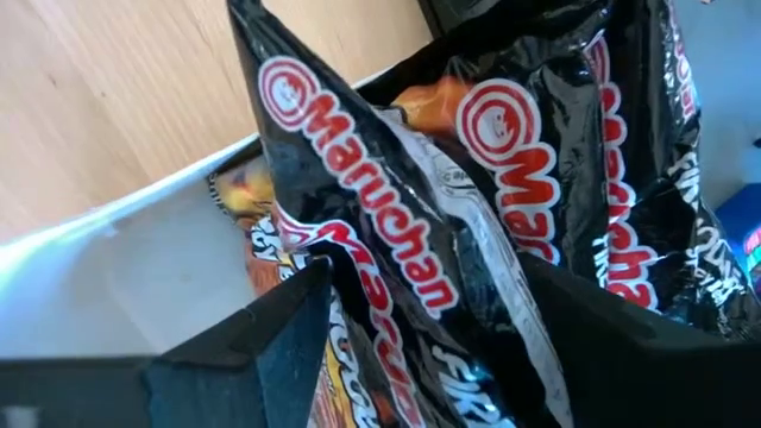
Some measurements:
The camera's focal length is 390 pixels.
Operator: Fingertips to the dark packet at (429, 281), what's the distance?
(1) 15 mm
(2) 27 mm
Robot: (2) 27 mm
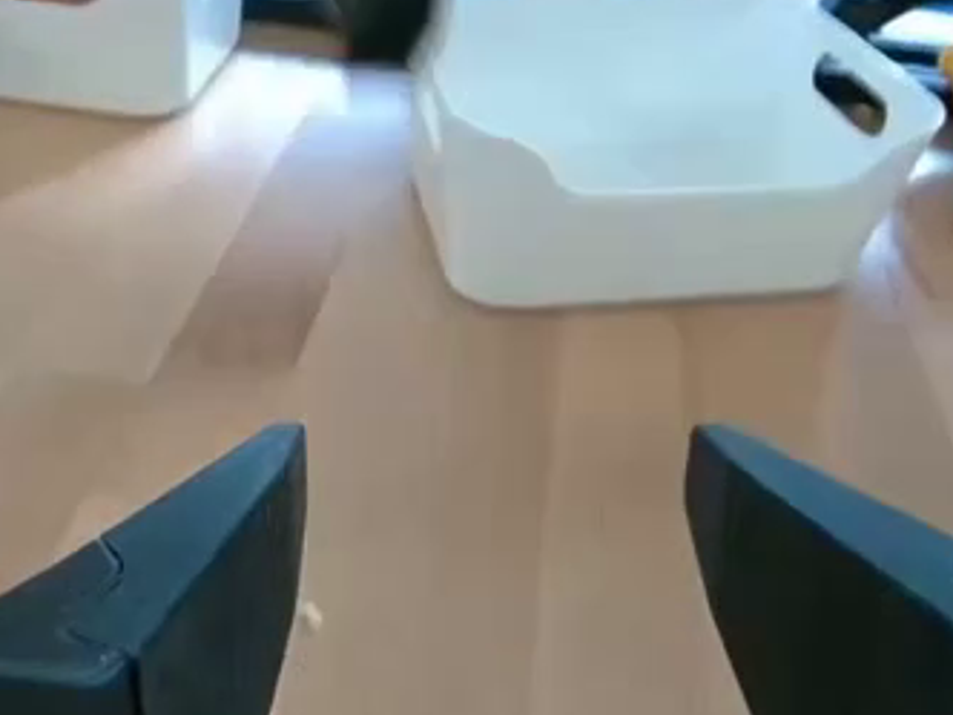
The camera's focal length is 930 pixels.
Operator: Fingertips to the white tray at (566, 196), what's the distance?
(1) 82 mm
(2) 139 mm
(3) 396 mm
(4) 235 mm
Robot: (4) 235 mm
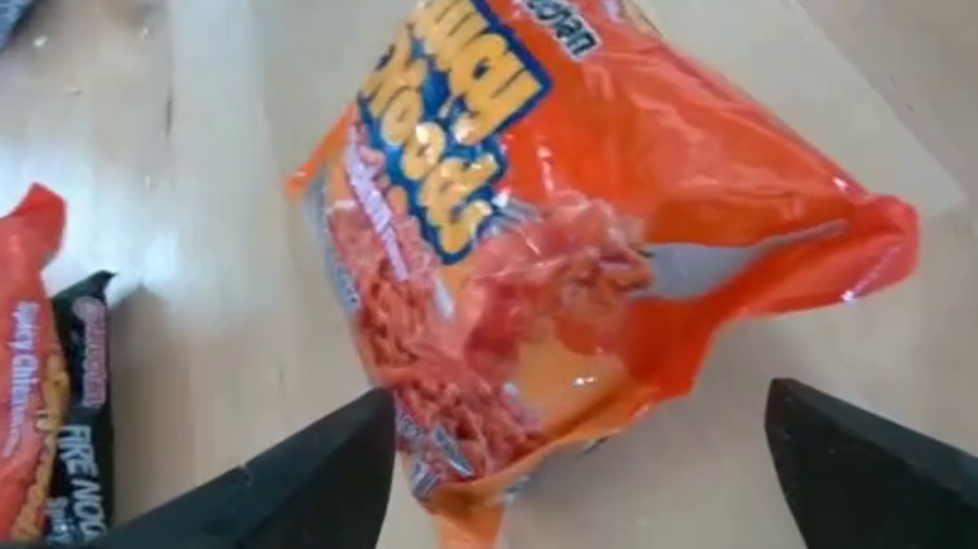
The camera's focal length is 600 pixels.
Operator: Fingertips to the orange Maruchan packet at (570, 207), what's the distance?
(1) 80 mm
(2) 38 mm
(3) 171 mm
(4) 18 mm
Robot: (2) 38 mm
